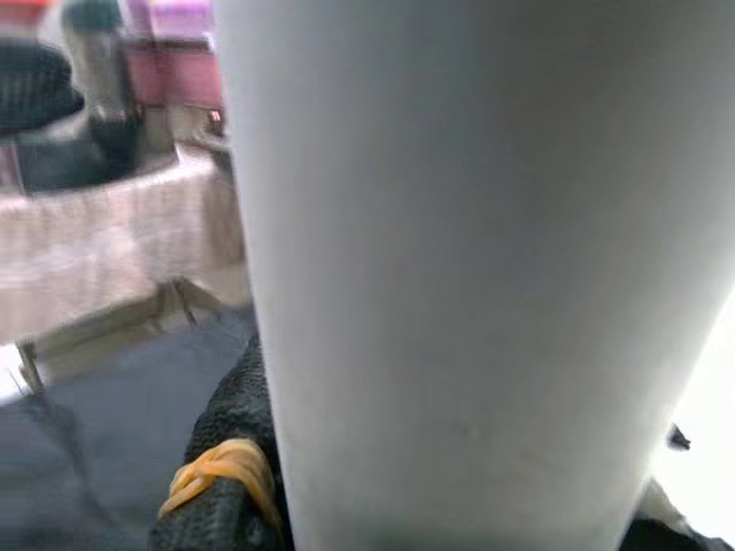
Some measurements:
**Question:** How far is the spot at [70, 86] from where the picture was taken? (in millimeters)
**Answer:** 198 millimeters

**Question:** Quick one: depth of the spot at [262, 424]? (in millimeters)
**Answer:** 64 millimeters

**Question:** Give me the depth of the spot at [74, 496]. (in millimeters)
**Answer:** 232 millimeters

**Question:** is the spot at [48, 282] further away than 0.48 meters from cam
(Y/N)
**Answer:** Y

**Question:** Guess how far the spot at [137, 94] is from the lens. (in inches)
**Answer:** 31.5 inches

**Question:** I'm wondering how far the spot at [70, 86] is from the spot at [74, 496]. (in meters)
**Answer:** 0.196 meters

